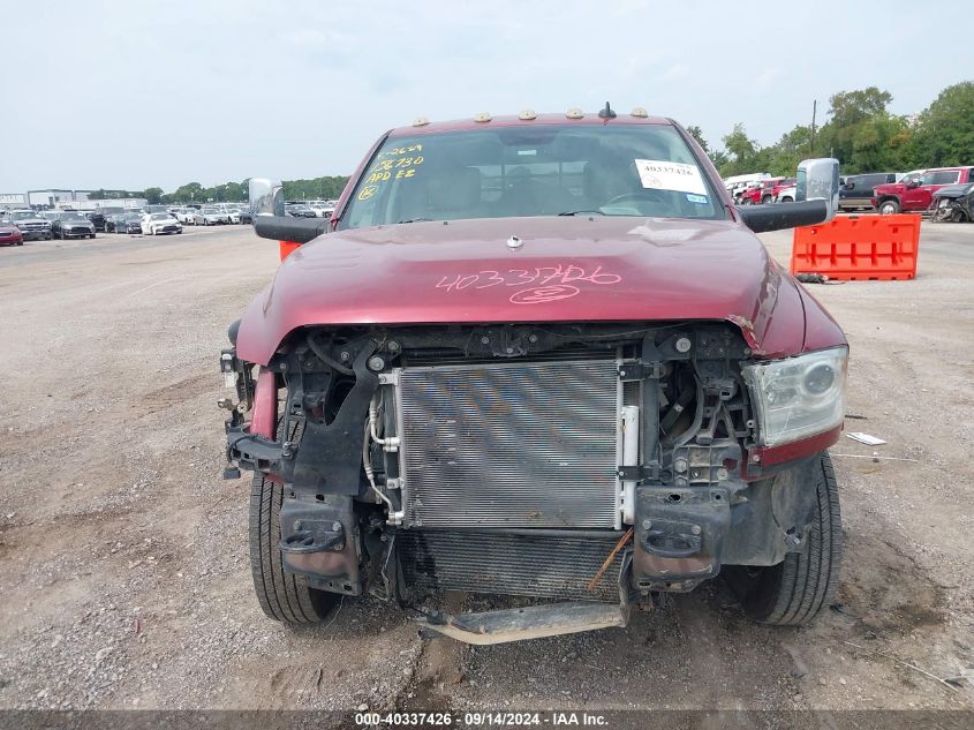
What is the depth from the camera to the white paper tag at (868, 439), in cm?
514.5
